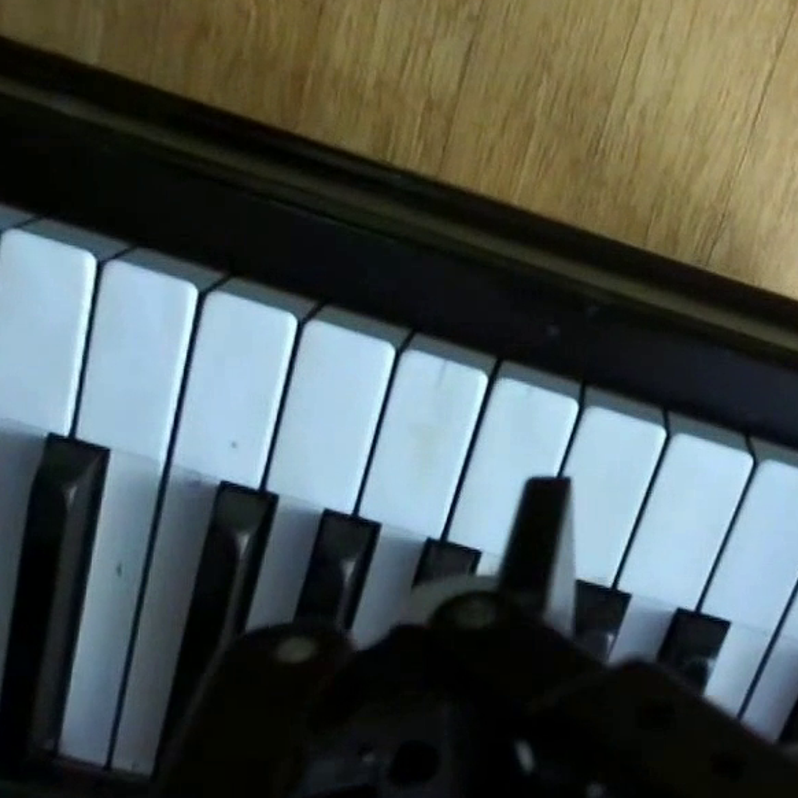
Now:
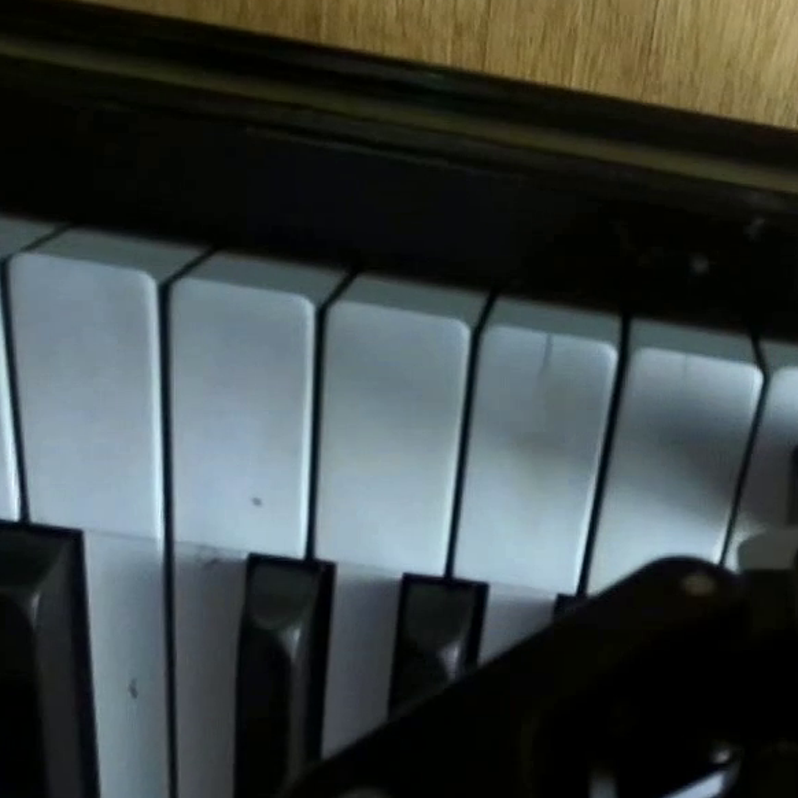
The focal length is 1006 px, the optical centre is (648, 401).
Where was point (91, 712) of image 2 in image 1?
[85, 582]
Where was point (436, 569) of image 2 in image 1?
[347, 509]
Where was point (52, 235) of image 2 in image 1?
[128, 249]
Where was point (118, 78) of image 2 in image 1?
[189, 157]
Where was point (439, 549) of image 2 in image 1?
[351, 495]
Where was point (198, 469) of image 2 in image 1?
[198, 417]
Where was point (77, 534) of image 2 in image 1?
[106, 450]
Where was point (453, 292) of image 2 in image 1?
[387, 325]
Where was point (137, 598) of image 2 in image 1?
[137, 502]
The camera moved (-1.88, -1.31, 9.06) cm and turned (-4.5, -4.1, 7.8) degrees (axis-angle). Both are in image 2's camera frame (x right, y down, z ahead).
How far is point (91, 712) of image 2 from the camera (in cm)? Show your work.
Match in image 1: (85, 582)
Lens distortion: small
Without the rotation = (85, 582) rotated by (4.5, 4.1, -7.8) degrees = (205, 563)
Disparity in y = 563 - 712 = -149 px
Pixels from centre = 563 - 401 = 162 px
Depth = (focal length * move down - pixels from centre * move ahead) / disparity = (1006 * (-1.31) - 162 * 9.06) / (-149) = (-1317.86 - 1467.72) / (-149) = -2785.58 / (-149) = 18.7 cm
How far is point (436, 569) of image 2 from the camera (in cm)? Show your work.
Match in image 1: (347, 509)
Lens distortion: small
Without the rotation = (347, 509) rotated by (4.5, 4.1, -7.8) degrees = (437, 463)
Disparity in y = 463 - 569 = -106 px
Pixels from centre = 463 - 401 = 62 px
Depth = (focal length * move down - pixels from centre * move ahead) / disparity = (1006 * (-1.31) - 62 * 9.06) / (-106) = (-1317.86 - 561.72) / (-106) = -1879.58 / (-106) = 17.7 cm
